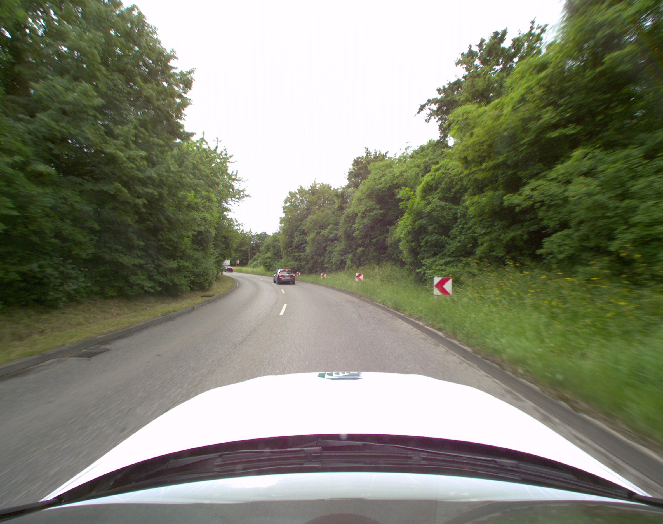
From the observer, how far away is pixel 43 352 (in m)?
4.96

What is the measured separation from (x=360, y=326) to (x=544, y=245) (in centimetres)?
485

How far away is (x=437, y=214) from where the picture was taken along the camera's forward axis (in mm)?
11905

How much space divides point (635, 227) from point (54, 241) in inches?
518

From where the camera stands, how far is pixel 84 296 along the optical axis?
27.2ft

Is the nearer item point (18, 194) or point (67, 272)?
point (18, 194)

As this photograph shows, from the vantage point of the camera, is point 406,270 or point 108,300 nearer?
point 108,300

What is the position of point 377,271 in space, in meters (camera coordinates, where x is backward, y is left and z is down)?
(-18.06, -3.06, 0.62)

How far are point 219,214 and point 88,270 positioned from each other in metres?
12.7

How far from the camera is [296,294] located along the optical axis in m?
17.3

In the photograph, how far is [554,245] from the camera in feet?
21.4

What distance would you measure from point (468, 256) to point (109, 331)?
1222cm

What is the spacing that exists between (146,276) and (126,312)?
1.93m

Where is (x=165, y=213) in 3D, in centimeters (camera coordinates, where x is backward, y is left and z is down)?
(-1127, 679, -194)

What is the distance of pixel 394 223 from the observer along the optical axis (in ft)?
70.5

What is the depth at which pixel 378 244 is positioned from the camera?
77.0 feet

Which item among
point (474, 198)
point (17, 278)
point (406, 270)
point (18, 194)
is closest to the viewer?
point (18, 194)

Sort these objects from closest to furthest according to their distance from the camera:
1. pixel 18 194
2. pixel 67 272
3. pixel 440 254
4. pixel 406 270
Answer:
pixel 18 194 → pixel 67 272 → pixel 440 254 → pixel 406 270

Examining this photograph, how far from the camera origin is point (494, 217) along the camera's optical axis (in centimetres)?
960

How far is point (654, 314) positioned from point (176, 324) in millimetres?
10121

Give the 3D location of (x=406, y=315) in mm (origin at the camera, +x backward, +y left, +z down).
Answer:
(-7857, -2214, 1556)

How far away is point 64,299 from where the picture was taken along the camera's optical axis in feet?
24.5

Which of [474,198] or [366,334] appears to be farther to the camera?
[474,198]
